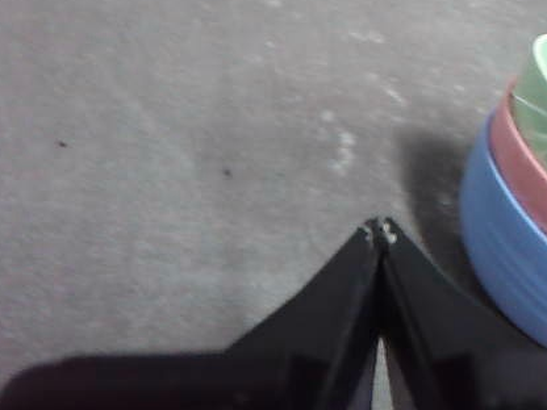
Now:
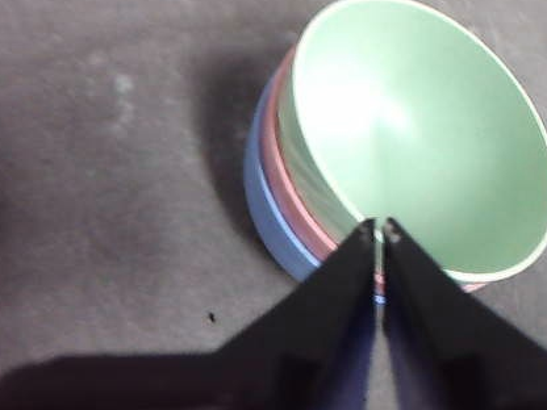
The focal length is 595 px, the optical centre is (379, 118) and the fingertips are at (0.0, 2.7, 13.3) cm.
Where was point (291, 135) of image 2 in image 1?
[544, 121]
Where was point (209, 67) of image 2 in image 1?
[417, 146]
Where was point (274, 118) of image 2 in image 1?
[510, 118]
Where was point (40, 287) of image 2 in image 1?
[261, 265]
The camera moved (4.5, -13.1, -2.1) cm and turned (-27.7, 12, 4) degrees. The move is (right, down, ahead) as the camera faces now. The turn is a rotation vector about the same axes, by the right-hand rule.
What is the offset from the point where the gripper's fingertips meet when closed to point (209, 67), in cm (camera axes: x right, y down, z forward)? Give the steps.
In image 1: (417, 146)
Lens distortion: small
Without the rotation = (417, 146) rotated by (27.7, -12, -4) degrees = (278, -160)
Shift in y = -160 - 67 = -227 px
Pixels from centre = -160 - 118 = -278 px
Depth = (focal length * move down - pixels from centre * move ahead) / shift = (595 * (-13.1) - (-278) * (-2.1)) / (-227) = (-7794.5 - 583.8) / (-227) = -8378.3 / (-227) = 36.9 cm
Right of the camera = (x - centre x) * depth / focal length = (209 - 379) * 36.9 / 595 = -10.5 cm
Down from the camera = (y - centre y) * depth / focal length = (67 - 118) * 36.9 / 595 = -3.2 cm
Offset = (right, down, depth) - fingertips = (-10.5, -3.2, 36.9) - (0.0, 2.7, 13.3) = (-10.5, -5.9, 23.6) cm
Would closing now pinch that exact spot? no
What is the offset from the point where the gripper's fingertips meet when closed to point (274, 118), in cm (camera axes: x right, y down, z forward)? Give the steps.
In image 1: (510, 118)
Lens distortion: small
Without the rotation = (510, 118) rotated by (27.7, -12, -4) degrees = (378, -197)
Shift in y = -197 - 118 = -315 px
Pixels from centre = -197 - 118 = -315 px
Depth = (focal length * move down - pixels from centre * move ahead) / shift = (595 * (-13.1) - (-315) * (-2.1)) / (-315) = (-7794.5 - 661.5) / (-315) = -8456 / (-315) = 26.8 cm
Right of the camera = (x - centre x) * depth / focal length = (274 - 379) * 26.8 / 595 = -4.7 cm
Down from the camera = (y - centre y) * depth / focal length = (118 - 118) * 26.8 / 595 = 0.0 cm
Offset = (right, down, depth) - fingertips = (-4.7, 0.0, 26.8) - (0.0, 2.7, 13.3) = (-4.7, -2.7, 13.5) cm
Would closing now pinch that exact spot? no
